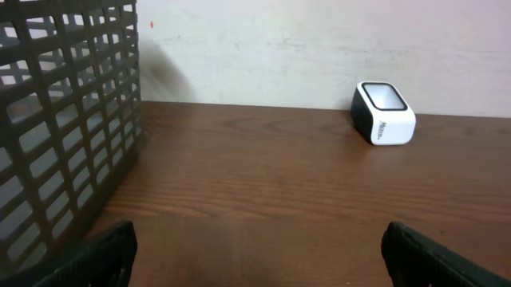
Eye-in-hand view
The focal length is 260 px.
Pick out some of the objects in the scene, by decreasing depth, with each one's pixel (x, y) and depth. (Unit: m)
1. white and black box: [378, 112]; 0.471 m
2. gray plastic basket: [70, 123]; 0.227 m

